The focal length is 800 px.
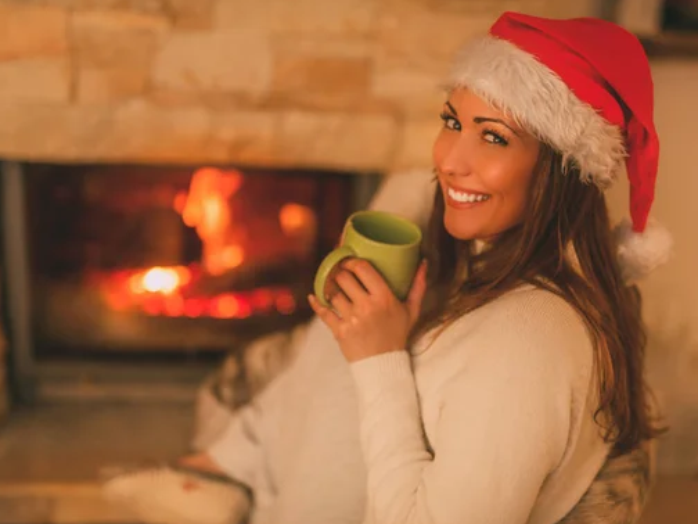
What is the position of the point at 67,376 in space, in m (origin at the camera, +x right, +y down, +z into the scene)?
(-0.72, 0.29, 2.07)

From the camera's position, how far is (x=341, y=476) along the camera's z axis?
120cm

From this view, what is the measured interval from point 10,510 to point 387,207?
110cm

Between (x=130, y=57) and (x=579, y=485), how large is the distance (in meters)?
1.19

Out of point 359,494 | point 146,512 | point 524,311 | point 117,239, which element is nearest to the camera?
point 524,311

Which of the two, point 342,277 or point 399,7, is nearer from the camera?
point 342,277

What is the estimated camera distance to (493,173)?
1.06m

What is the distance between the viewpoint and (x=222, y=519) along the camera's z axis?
134cm

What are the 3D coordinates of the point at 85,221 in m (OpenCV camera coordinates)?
(-0.68, -0.11, 2.07)

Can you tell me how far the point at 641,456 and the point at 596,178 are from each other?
1.40 feet

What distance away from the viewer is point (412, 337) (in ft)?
3.81

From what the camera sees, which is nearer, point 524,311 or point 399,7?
point 524,311

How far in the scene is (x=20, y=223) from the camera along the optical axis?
191 cm

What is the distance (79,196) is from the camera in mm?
2038

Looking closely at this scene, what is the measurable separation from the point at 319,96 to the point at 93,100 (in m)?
0.47

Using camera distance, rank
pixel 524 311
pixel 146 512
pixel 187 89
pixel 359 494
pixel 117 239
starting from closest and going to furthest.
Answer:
1. pixel 524 311
2. pixel 359 494
3. pixel 146 512
4. pixel 187 89
5. pixel 117 239

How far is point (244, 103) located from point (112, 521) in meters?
0.99

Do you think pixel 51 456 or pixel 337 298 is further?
pixel 51 456

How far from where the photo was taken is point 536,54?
1.04m

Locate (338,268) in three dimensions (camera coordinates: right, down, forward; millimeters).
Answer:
(-14, 8, 1084)

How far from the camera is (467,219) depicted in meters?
1.11

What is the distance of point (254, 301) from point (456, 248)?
0.97 meters

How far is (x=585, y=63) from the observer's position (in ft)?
3.36
